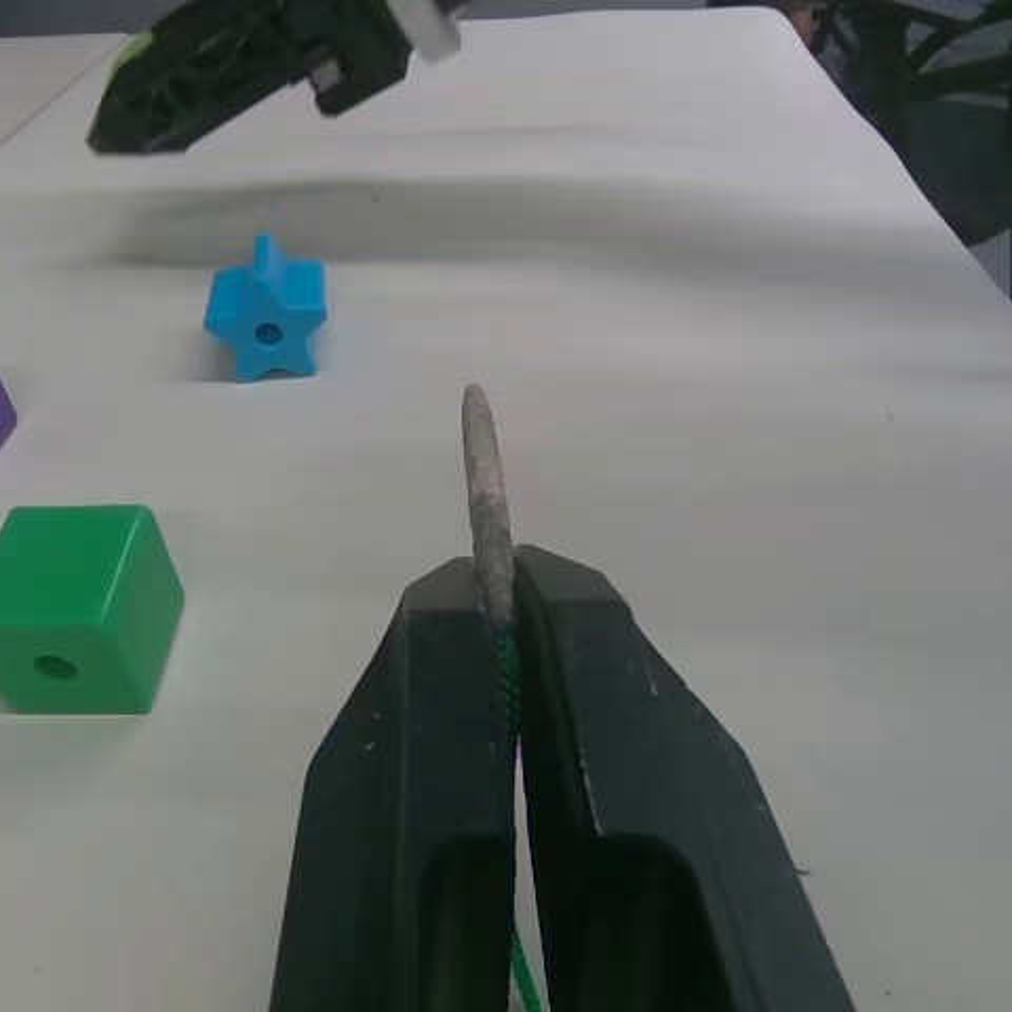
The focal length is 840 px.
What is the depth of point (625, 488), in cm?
19.7
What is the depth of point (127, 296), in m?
0.276
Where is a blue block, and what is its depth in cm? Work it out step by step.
Pixel: (268, 304)
Edge pixels: (265, 235), (265, 374)
Apparent span = 374 − 235 = 139 px
True span ≈ 3.9 cm
Depth = focal length × true span ÷ apparent span = 840 × 3.9 ÷ 139 = 23.6 cm
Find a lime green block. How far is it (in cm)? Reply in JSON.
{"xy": [72, 610], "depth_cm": 14.5}
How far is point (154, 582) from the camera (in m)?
0.163
